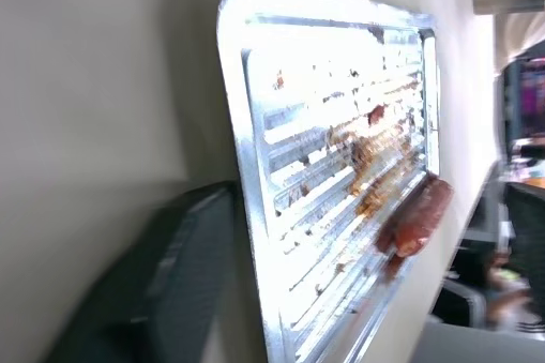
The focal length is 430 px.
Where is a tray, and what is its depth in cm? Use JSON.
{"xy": [330, 73], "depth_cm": 13.9}
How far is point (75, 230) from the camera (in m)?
0.069
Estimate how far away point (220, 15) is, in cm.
8.6
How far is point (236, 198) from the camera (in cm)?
10.0
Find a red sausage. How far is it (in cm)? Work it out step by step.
Pixel: (420, 221)
Edge pixels: (406, 210), (436, 226)
Size in the image = √((436 - 406)² + (226 - 210)²) = 34 px
Physical size ≈ 1.8 cm
Distance = focal length × physical size / size in the image = 430 × 1.8 / 34 = 22.8 cm
